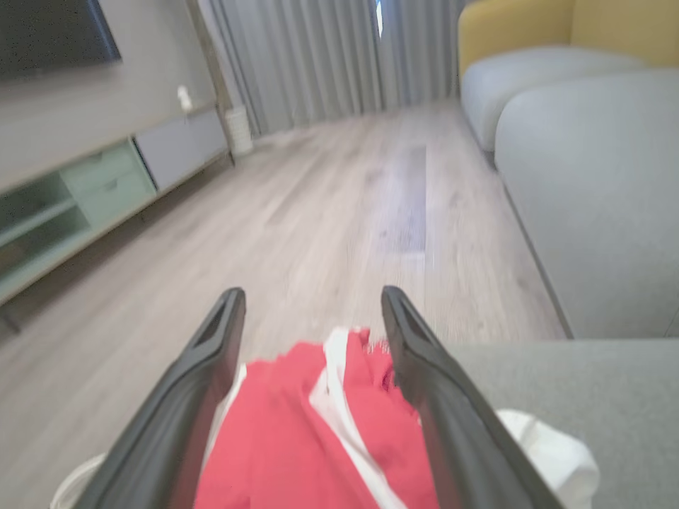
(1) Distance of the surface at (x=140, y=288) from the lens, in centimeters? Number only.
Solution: 133.7
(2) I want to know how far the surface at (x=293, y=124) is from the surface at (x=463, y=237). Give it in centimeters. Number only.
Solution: 286.5
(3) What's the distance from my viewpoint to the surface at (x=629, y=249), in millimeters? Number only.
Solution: 474
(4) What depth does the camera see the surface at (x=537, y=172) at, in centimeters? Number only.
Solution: 83.5
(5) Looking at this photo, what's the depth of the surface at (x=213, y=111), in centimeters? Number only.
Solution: 252.1
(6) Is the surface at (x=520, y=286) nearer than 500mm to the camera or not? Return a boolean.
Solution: false
